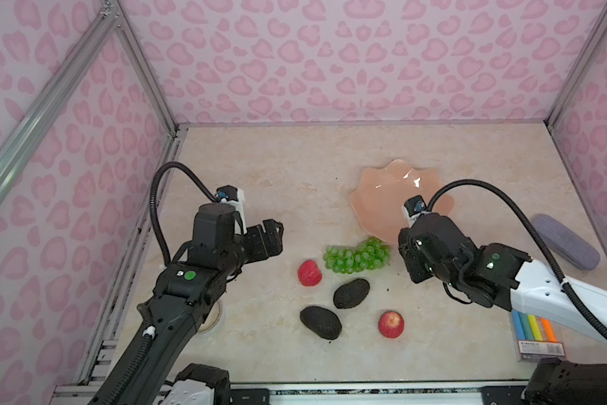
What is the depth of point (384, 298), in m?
0.891
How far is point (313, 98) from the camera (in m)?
1.205
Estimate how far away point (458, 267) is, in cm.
59.6
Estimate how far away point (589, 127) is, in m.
1.101
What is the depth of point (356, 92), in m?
1.185
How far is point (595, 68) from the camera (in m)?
1.061
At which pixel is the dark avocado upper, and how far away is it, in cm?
(349, 294), 84.9 cm
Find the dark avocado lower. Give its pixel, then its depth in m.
(324, 323), 0.807 m
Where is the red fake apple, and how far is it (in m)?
(391, 324), 0.812 m
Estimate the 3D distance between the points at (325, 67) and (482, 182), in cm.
61.3
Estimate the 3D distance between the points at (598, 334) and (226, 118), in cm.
108.8
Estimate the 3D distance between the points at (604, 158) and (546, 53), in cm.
31.6
